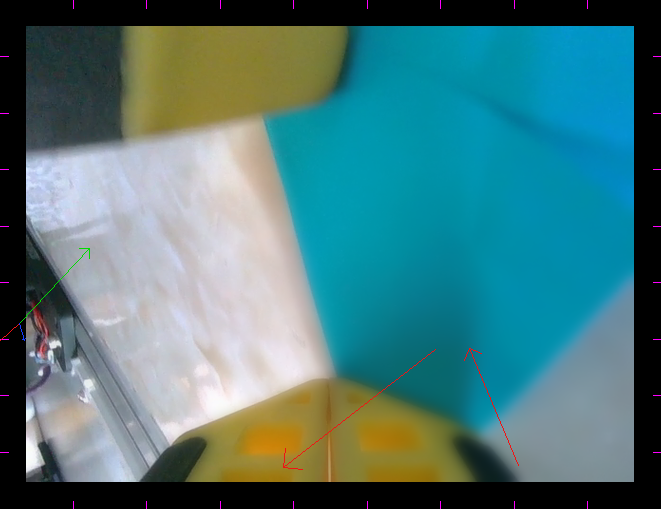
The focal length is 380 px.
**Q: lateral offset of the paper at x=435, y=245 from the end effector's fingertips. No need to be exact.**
2 cm to the right.

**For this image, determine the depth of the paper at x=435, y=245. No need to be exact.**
Roughly 7 cm.

